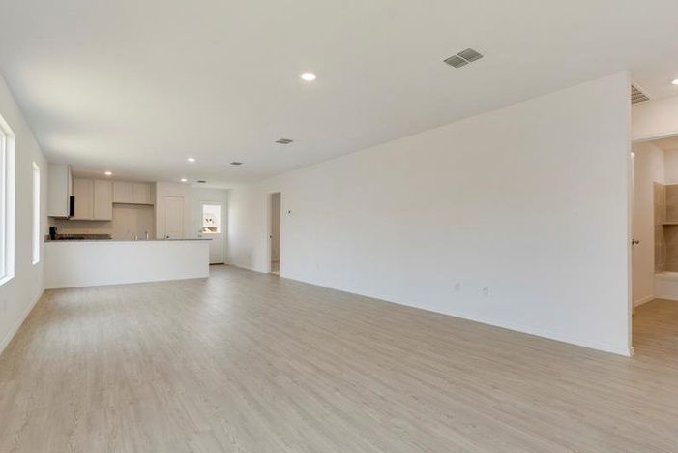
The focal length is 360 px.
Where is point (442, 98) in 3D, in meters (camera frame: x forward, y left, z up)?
(4.01, -1.14, 1.40)

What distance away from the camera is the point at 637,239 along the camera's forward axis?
18.1ft

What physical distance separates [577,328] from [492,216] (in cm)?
150

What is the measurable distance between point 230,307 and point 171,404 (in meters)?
3.10

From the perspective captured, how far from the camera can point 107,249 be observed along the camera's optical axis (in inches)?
305

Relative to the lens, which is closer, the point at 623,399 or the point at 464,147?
the point at 623,399

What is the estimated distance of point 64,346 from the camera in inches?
141

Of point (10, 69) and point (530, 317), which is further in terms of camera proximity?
point (530, 317)

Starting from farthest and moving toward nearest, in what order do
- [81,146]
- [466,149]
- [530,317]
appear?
[81,146] > [466,149] > [530,317]

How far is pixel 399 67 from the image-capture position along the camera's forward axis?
326cm

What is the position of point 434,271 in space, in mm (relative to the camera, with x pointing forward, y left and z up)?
(5107, -1354, -640)

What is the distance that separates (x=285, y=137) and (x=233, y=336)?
3.10m

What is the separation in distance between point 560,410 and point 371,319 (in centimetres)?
258

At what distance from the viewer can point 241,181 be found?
10309 mm

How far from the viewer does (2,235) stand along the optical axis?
12.3 feet

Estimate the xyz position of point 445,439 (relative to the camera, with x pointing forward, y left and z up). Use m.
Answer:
(1.94, -0.58, -1.16)

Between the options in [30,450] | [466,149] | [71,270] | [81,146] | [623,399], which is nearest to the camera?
[30,450]

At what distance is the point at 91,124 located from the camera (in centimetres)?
499

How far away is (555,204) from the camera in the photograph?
384cm

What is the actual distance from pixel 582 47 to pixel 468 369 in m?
2.75

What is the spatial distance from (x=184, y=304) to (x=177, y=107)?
9.70ft

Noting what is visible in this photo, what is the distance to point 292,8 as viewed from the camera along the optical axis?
7.93ft

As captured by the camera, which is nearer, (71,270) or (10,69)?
(10,69)
